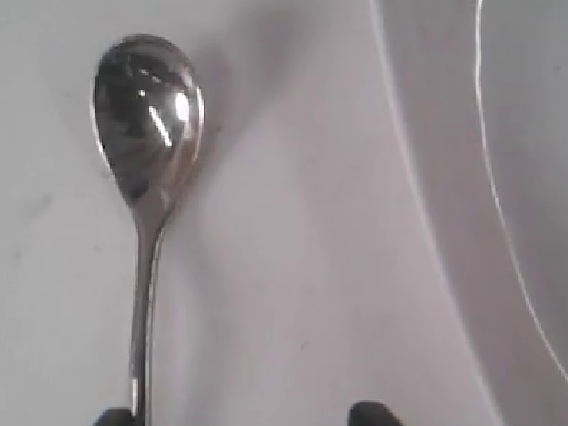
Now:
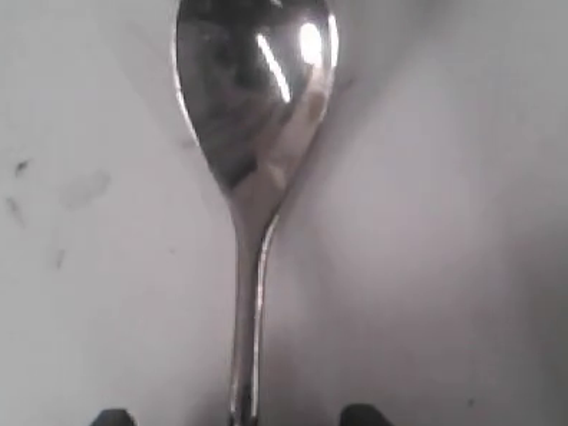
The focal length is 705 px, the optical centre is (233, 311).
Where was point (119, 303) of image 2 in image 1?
[66, 302]
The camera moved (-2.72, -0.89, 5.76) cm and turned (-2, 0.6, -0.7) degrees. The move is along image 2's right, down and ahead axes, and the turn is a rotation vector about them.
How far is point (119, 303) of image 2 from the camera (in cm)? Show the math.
Match in image 1: (66, 302)
Lens distortion: small
Corrected for the turn = (66, 302) rotated by (2, -0.6, 0.7) degrees = (58, 275)
Shift in x = 58 - 119 = -61 px
Pixels from centre = 58 - 233 = -175 px
Depth = (focal length * move right - pixels from centre * move ahead) / shift = (705 * (-2.72) - (-175) * 5.76) / (-61) = (-1917.6 - (-1008)) / (-61) = -909.6 / (-61) = 14.9 cm
